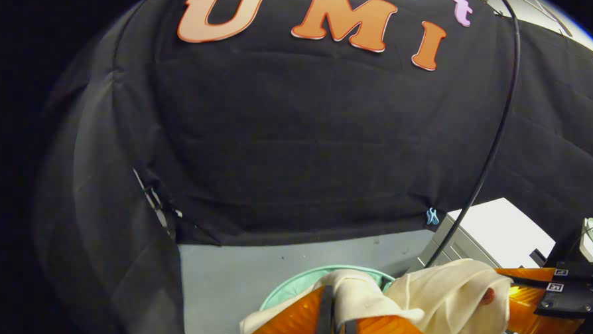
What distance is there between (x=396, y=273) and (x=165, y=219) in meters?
1.146

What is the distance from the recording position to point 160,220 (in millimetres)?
736

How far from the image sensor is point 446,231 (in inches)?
20.75

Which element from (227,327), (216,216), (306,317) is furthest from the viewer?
(216,216)

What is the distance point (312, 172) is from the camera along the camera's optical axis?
2.807ft

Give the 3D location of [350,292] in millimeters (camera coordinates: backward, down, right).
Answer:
(-114, 93, 32)

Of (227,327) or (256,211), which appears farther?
(256,211)

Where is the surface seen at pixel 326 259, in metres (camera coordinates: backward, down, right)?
(-0.954, 0.522, 0.132)

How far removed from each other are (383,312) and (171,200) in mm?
930

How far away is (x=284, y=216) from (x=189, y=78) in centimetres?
77.6

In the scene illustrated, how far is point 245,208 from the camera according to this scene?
917 millimetres

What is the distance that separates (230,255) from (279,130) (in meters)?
0.712

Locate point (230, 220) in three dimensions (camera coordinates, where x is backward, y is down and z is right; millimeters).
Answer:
(-947, 274, -322)

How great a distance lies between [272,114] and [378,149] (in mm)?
443

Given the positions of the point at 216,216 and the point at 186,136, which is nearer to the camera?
the point at 186,136

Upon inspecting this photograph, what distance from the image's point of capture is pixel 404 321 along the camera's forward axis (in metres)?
0.071

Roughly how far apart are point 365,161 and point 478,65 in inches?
30.80

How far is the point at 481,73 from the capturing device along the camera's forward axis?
610 millimetres

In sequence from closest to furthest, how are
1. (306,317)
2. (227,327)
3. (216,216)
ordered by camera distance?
(306,317) < (227,327) < (216,216)

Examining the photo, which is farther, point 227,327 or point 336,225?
point 336,225

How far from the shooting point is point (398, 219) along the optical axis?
1.057 m

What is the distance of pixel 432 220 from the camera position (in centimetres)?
111.2

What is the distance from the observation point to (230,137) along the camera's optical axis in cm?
73.9
